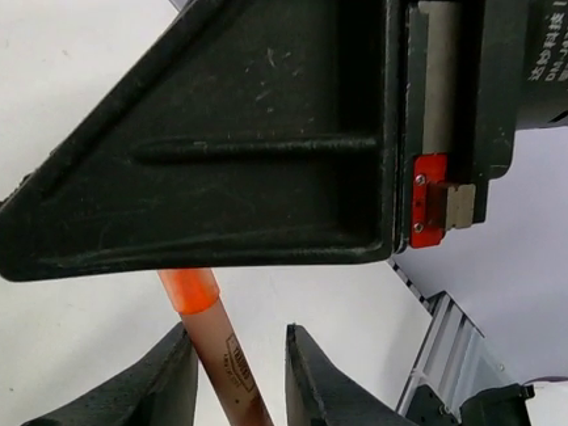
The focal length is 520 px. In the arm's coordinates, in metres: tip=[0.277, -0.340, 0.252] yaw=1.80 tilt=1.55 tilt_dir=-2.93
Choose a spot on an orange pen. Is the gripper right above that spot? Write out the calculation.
Orange pen: at (192, 289)
Going straight down, the gripper lands at: (243, 334)
Gap right in the image: about -0.027 m
Gap up in the image: about -0.004 m
Image right, in the arm's axes = (cos(yaw), sin(yaw)) = (cos(1.80), sin(1.80)) = (-0.227, 0.974)
Image up, in the arm's axes = (-sin(yaw), cos(yaw)) = (-0.974, -0.227)
Move = gap right * image right + gap up * image up = -0.027 * (-0.227, 0.974) + (-0.004) * (-0.974, -0.227) = (0.010, -0.025) m
Goal = tip + move = (0.277, -0.340) + (0.010, -0.025) = (0.287, -0.365) m
Distance to move = sqrt(0.010^2 + (-0.025)^2) = 0.027 m
Lined up (within 0.02 m)? 0.027 >= 0.02, so no
